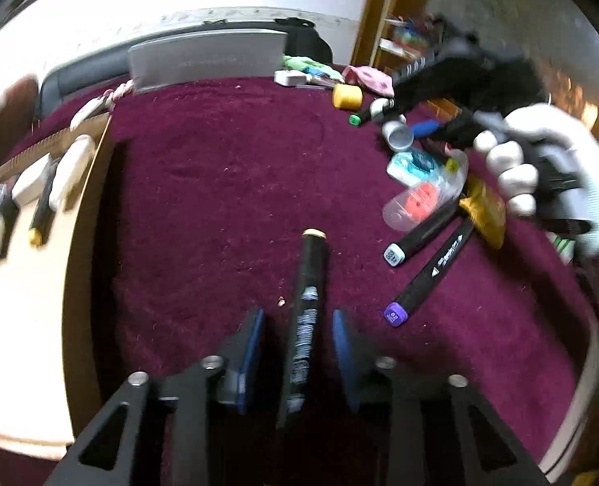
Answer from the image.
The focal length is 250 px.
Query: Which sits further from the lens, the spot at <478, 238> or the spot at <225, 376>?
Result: The spot at <478, 238>
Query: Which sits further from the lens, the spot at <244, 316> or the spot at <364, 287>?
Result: The spot at <364, 287>
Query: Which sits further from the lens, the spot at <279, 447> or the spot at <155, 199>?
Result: The spot at <155, 199>
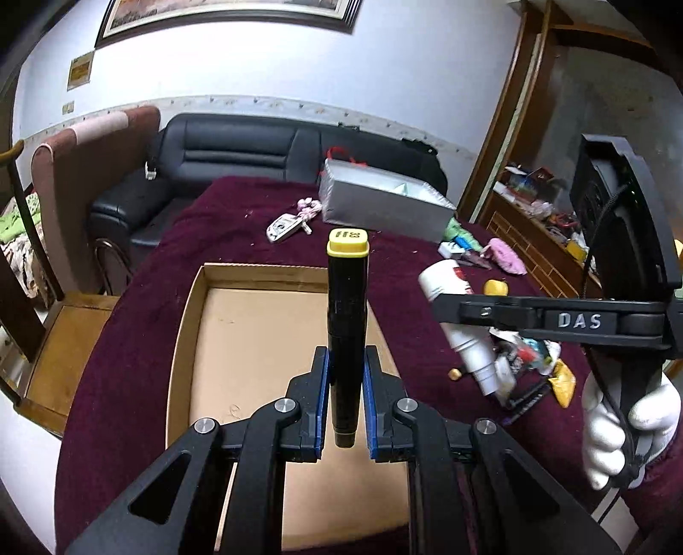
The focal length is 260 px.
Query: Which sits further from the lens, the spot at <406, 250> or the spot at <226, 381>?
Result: The spot at <406, 250>
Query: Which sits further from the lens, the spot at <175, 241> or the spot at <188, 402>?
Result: The spot at <175, 241>
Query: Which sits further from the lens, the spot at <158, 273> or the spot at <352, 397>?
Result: The spot at <158, 273>
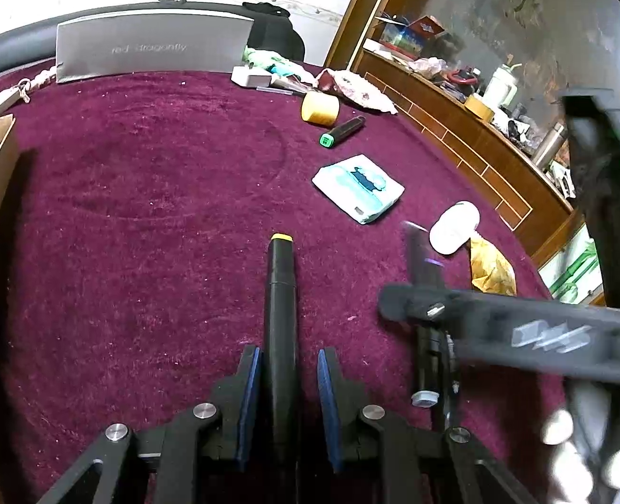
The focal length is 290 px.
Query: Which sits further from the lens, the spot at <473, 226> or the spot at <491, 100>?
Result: The spot at <491, 100>
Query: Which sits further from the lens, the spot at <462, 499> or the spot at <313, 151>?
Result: The spot at <313, 151>
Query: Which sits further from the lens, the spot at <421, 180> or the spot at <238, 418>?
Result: The spot at <421, 180>
